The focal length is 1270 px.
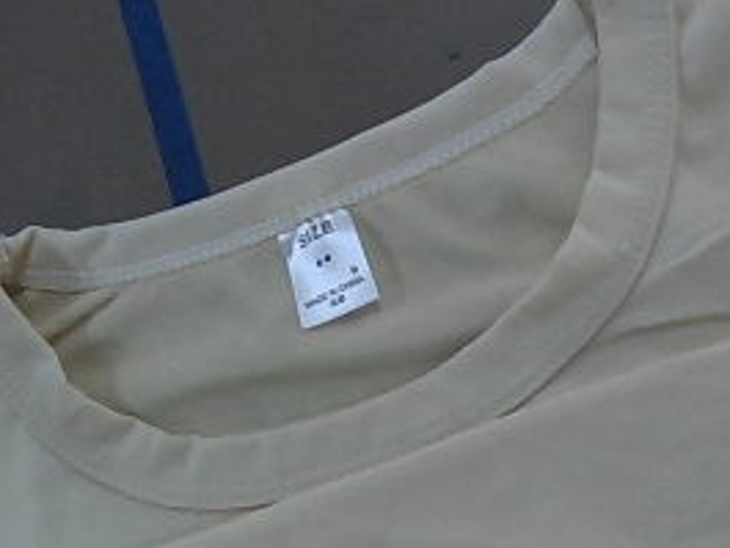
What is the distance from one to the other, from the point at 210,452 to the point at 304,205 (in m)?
0.065

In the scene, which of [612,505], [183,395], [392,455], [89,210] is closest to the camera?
[612,505]

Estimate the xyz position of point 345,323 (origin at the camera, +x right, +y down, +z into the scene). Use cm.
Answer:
(-0.5, 1.2, 30.5)

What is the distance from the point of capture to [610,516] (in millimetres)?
271

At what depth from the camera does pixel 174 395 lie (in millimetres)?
317

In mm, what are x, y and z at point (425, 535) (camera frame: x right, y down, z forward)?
(14, 59, 285)

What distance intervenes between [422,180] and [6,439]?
0.125 meters

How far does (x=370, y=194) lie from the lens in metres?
0.310

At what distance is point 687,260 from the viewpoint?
0.278m

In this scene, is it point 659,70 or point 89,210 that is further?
point 89,210

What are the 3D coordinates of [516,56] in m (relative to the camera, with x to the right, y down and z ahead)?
(0.036, -0.051, 0.304)

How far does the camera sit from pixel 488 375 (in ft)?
0.946

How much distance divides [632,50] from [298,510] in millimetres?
130

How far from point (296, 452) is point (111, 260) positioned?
0.236ft

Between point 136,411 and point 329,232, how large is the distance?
0.067 meters

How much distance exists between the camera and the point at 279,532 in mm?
297

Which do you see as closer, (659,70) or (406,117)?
(659,70)

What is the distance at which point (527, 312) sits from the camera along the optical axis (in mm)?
285

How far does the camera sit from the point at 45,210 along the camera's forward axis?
344 millimetres

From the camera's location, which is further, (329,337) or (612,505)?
(329,337)

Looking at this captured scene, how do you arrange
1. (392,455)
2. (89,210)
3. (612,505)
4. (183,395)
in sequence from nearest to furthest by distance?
(612,505) < (392,455) < (183,395) < (89,210)

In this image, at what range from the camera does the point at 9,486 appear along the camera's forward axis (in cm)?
32.6
